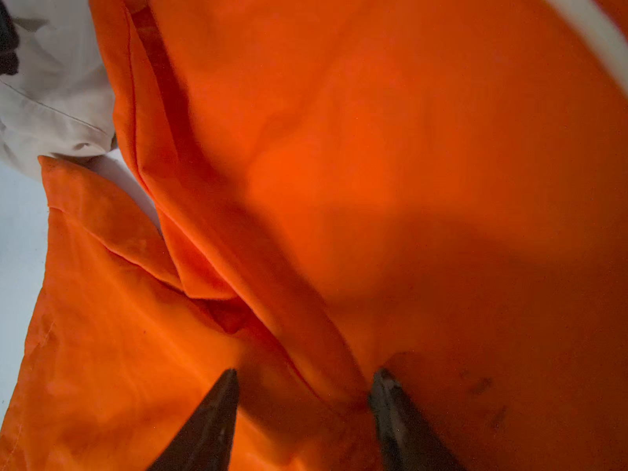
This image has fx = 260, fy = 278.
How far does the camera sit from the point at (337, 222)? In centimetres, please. approx. 10.3 centimetres
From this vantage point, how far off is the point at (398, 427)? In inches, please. approx. 2.8 inches
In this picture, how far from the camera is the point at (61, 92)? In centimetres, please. approx. 17.9 centimetres
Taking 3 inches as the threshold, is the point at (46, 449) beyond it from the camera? yes
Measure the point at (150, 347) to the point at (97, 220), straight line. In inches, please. approx. 2.9 inches
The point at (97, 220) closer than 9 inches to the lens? yes
